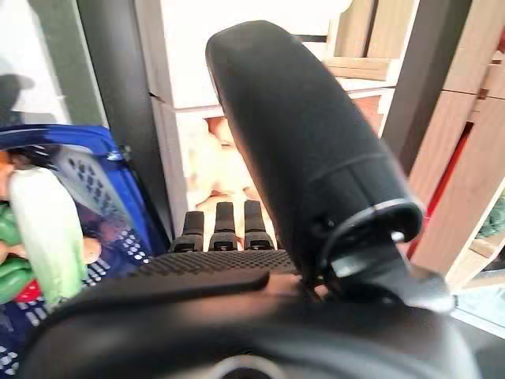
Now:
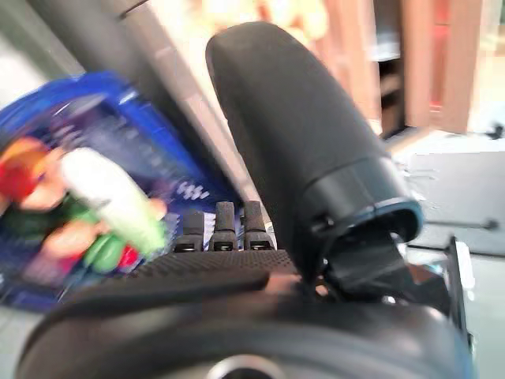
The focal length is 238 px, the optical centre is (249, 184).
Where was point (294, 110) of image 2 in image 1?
moved
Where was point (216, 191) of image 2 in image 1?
hidden
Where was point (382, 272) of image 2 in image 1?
on the gripper
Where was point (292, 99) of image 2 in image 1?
moved
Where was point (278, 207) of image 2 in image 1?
on the gripper
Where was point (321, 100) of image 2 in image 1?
on the gripper
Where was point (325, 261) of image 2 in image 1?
on the gripper
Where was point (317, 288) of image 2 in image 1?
on the gripper
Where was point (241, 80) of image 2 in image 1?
on the gripper
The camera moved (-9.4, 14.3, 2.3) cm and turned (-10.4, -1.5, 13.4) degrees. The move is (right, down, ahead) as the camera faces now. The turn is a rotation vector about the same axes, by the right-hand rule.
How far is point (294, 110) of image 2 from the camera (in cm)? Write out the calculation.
Same point in image 1: it moved, so can't triangulate
Estimated depth ≈ 6.3 cm
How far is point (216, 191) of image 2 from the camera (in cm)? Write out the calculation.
Same point in image 1: hidden, so can't triangulate
Estimated depth ≈ 56.8 cm
